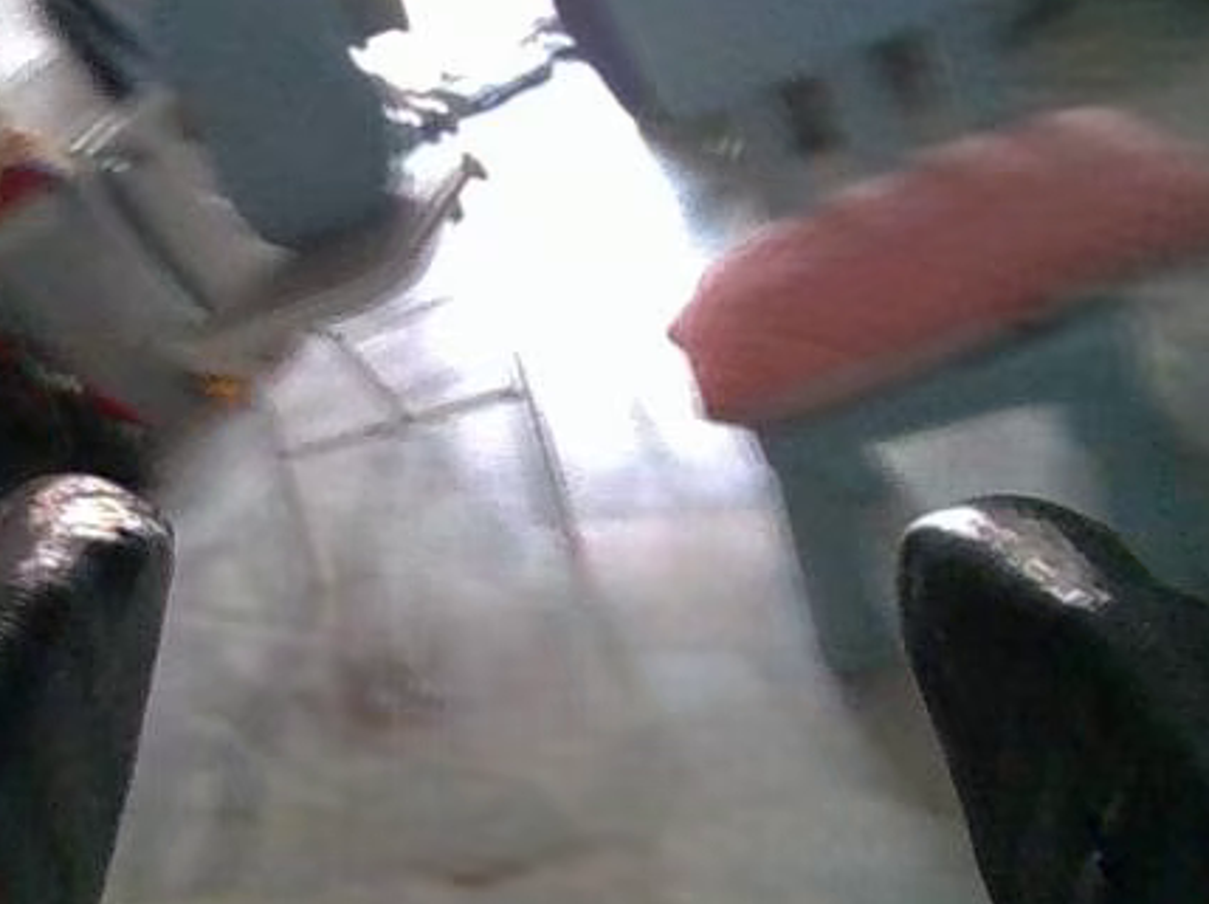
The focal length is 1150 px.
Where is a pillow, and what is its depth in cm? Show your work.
Location: (1021, 221)
Edge pixels: (689, 356), (1190, 152)
Span in pixels = sqrt((1190 - 689)^2 + (356 - 152)^2) = 541 px
True span ≈ 39.8 cm
Depth = focal length * true span / span in pixels = 1150 * 39.8 / 541 = 84.6 cm
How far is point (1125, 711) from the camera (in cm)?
7.1
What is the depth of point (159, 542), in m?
0.103
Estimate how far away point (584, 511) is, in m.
1.438
